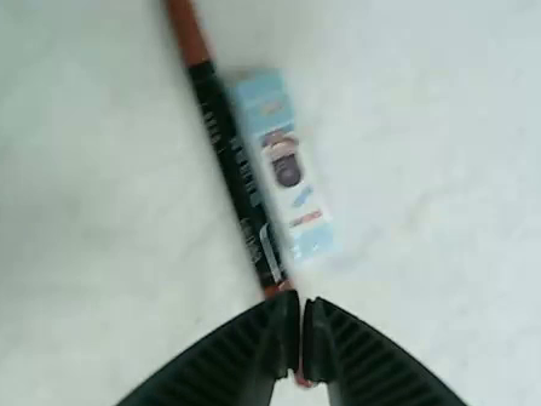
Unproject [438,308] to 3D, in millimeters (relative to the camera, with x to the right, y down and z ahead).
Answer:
(75, 47, 237)

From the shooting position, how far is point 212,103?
0.696 ft

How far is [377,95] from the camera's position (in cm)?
22.0

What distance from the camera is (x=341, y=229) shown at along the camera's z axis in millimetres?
229

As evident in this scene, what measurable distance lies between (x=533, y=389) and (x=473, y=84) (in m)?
0.145

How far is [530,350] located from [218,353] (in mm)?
188

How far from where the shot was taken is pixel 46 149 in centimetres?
21.9

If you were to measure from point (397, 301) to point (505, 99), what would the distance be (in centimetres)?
9.7

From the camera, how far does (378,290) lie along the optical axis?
0.768ft

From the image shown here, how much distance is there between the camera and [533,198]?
228 millimetres

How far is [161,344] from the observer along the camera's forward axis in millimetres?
235

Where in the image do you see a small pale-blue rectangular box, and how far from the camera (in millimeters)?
(285,175), 215 millimeters

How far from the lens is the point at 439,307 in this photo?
23.6 centimetres

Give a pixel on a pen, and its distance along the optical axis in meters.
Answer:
(224, 127), 0.214 meters

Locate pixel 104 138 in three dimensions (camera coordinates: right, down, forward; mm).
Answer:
(-63, -24, 220)

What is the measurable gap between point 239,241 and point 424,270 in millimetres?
82
